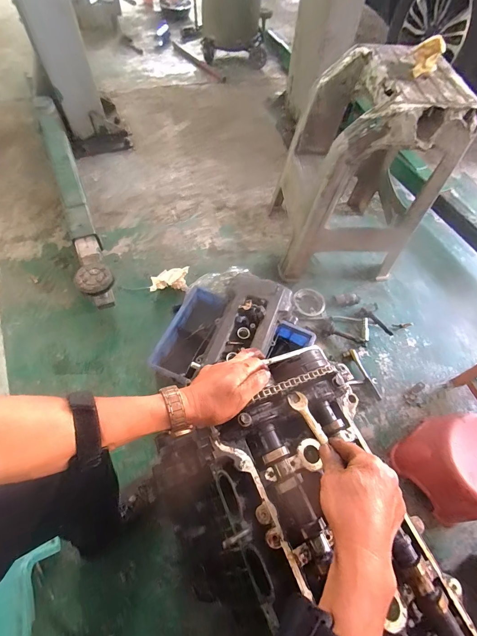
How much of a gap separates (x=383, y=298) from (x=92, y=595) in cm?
123.5

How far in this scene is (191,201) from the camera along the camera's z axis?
139.3 centimetres

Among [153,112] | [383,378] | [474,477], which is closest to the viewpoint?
[474,477]

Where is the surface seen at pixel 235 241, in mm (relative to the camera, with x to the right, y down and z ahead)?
(-10, -312, 1303)

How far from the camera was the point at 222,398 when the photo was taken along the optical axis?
1.137 ft

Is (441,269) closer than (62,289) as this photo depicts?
No

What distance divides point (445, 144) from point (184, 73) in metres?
1.792

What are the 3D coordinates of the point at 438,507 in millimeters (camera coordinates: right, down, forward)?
(525, 499, 764)

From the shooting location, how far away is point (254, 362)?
403 millimetres

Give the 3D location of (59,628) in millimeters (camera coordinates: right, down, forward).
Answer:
(-387, 673, 622)

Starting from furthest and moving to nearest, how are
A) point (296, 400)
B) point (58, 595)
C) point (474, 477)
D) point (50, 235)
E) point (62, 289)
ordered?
point (50, 235) → point (62, 289) → point (474, 477) → point (58, 595) → point (296, 400)

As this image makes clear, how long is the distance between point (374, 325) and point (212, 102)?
5.222 ft

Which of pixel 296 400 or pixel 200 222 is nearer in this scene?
pixel 296 400

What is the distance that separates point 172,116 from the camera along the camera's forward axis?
1724 millimetres

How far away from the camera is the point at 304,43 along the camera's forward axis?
1.539 metres

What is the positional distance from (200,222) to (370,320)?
0.798m

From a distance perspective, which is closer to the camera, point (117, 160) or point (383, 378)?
point (383, 378)

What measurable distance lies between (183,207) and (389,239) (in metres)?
0.839

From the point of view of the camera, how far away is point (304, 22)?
1.498 m

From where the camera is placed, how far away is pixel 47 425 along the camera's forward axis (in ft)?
0.861

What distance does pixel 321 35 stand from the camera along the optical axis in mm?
1466

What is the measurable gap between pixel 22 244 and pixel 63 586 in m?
1.141

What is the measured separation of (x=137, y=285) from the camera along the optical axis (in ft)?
3.826
